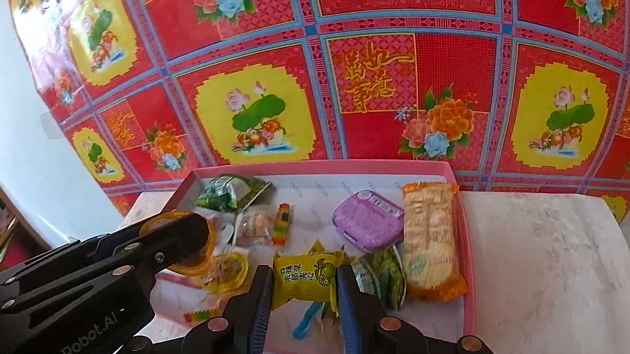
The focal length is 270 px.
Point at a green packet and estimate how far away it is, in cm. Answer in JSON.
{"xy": [230, 192], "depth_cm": 25.3}
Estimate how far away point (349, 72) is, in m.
0.190
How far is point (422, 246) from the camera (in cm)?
17.4
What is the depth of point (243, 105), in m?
0.232
